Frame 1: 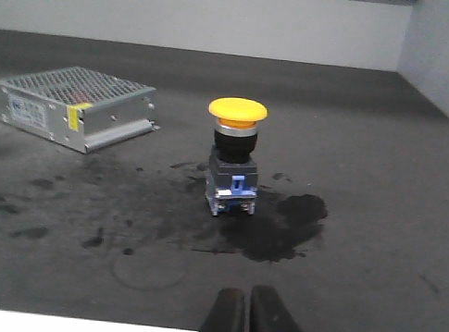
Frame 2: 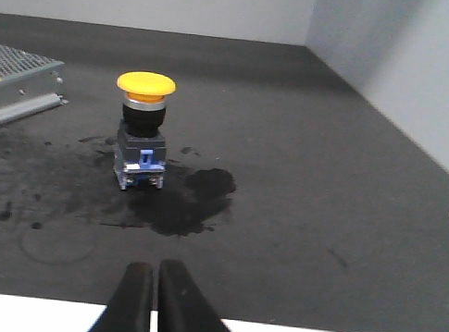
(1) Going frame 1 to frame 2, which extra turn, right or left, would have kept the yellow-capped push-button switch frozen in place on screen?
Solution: left
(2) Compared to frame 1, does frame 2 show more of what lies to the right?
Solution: yes
